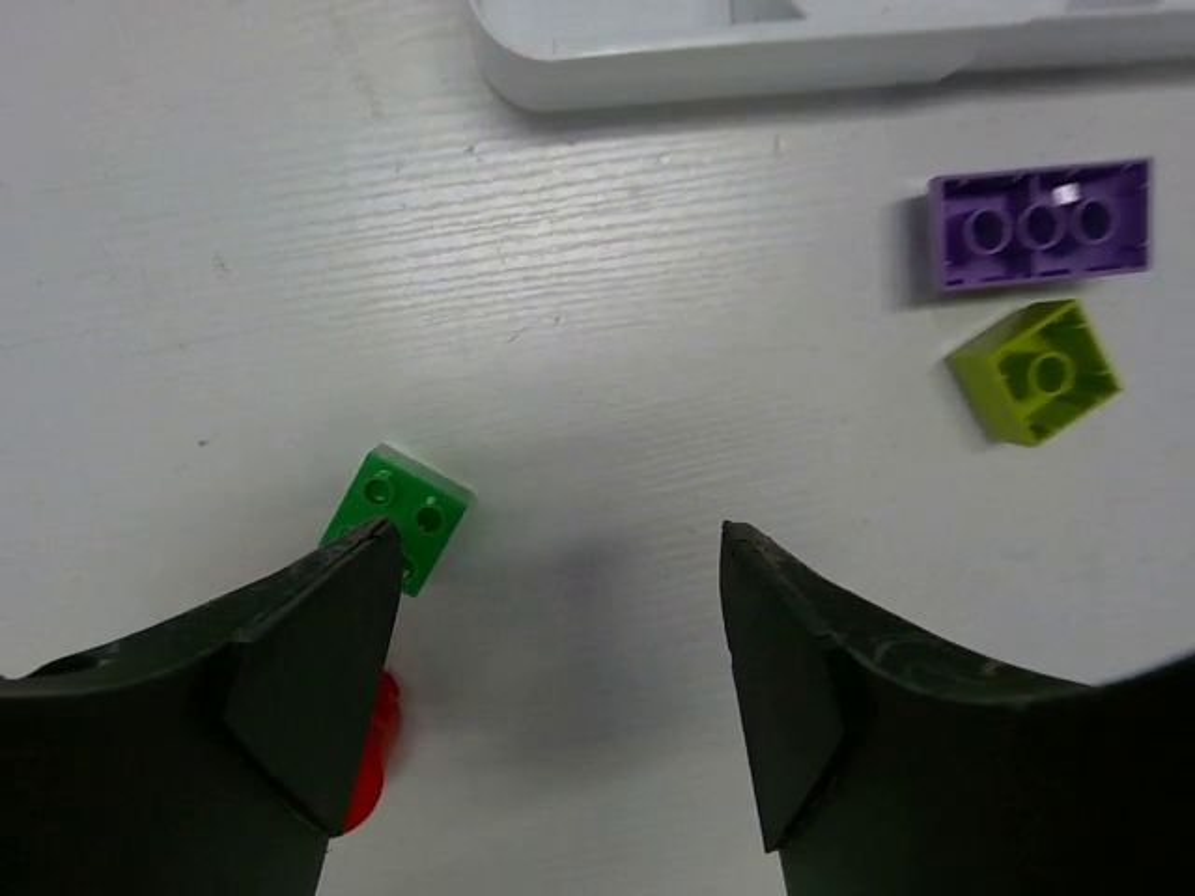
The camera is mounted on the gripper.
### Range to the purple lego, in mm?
The camera is 212 mm from the purple lego.

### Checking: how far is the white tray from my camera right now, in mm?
It's about 170 mm away.

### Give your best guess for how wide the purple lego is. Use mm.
roughly 32 mm

